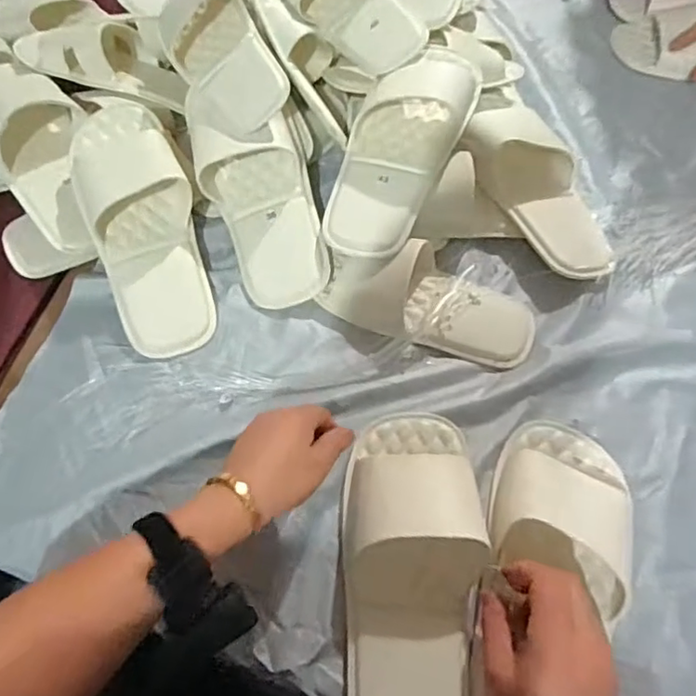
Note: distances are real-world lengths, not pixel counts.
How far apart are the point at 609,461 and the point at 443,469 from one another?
0.463 feet

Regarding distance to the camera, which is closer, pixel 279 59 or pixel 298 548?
pixel 298 548

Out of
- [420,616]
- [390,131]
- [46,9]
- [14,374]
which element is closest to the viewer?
[420,616]

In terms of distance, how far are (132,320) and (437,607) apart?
0.358m

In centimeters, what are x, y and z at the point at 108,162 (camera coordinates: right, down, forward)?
(-24.6, -18.9, 57.2)

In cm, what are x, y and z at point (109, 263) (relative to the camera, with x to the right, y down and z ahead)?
(-23.7, -8.4, 56.1)

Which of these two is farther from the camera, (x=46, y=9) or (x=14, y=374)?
(x=46, y=9)

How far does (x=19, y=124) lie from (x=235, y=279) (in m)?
0.300

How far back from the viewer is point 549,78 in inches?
31.13

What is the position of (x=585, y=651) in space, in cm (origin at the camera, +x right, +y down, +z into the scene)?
(14.0, 18.4, 41.3)

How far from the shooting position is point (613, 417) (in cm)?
58.3

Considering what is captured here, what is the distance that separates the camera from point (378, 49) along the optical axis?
24.71 inches

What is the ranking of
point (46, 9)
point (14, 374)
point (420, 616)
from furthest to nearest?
point (46, 9) → point (14, 374) → point (420, 616)

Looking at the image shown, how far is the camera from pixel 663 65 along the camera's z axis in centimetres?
78.9

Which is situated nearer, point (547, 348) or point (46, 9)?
point (547, 348)

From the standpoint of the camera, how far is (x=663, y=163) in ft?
2.419

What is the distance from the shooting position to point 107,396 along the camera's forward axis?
539 mm

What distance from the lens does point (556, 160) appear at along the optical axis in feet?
2.165

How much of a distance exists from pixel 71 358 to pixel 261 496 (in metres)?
0.264

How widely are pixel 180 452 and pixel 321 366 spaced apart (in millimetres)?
150

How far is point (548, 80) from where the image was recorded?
31.10 inches

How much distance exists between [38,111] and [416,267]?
0.454 metres

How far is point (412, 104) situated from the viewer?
2.075ft
